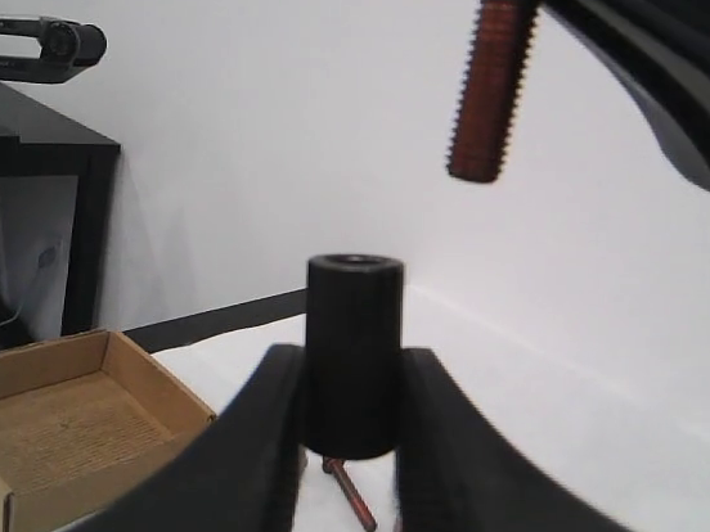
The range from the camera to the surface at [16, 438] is 48 centimetres.
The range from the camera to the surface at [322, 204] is 104 centimetres.
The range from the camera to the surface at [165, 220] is 133 centimetres.
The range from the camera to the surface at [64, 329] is 152 centimetres.
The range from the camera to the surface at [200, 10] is 115 centimetres.
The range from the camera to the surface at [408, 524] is 11 centimetres.
